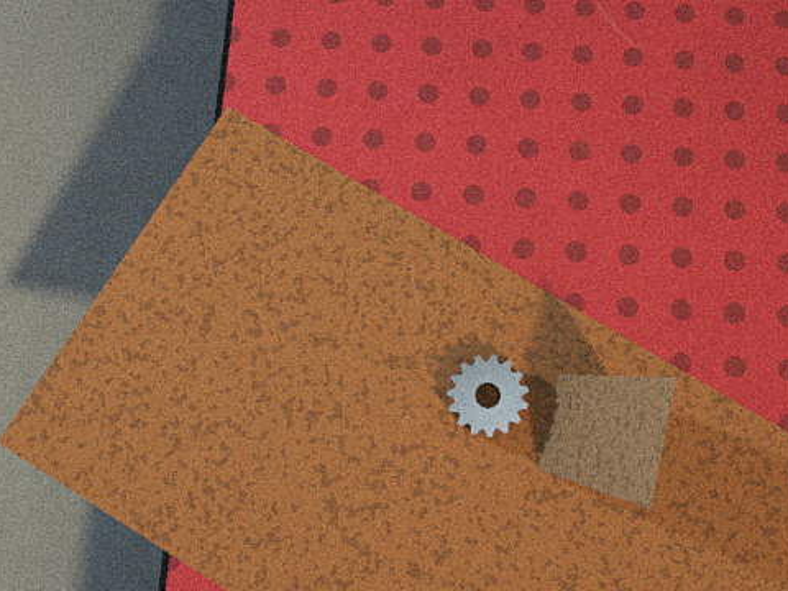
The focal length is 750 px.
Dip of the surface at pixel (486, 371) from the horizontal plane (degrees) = 0
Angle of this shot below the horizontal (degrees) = 79
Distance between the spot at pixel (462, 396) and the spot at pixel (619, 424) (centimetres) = 9
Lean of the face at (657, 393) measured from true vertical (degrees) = 17
